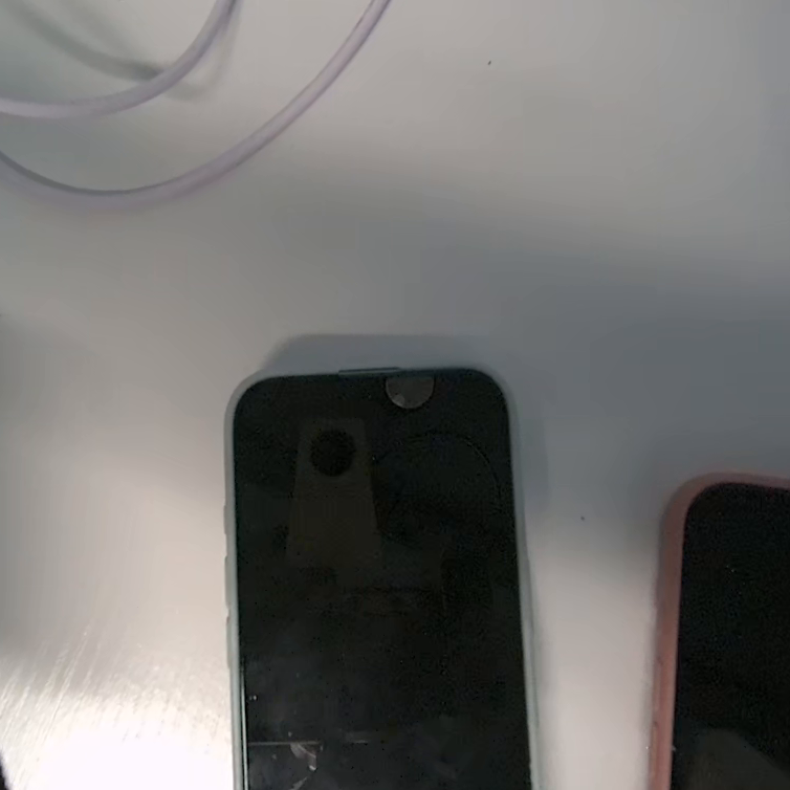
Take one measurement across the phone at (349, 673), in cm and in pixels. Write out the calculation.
Real size ≈ 7.4 cm
Endpoints: (234, 677), (527, 668)
Apparent size = sqrt((527 - 234)^2 + (677 - 668)^2) = 293 px
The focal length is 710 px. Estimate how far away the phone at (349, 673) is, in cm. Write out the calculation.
Distance from the camera = focal length * real size / apparent size = 710 * 7.4 / 293 = 17.9 cm
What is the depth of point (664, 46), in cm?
19.8
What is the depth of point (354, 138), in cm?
20.4
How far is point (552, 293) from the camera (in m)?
0.19
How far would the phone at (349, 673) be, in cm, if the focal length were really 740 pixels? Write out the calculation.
Distance from the camera = focal length * real size / apparent size = 740 * 7.4 / 293 = 18.7 cm
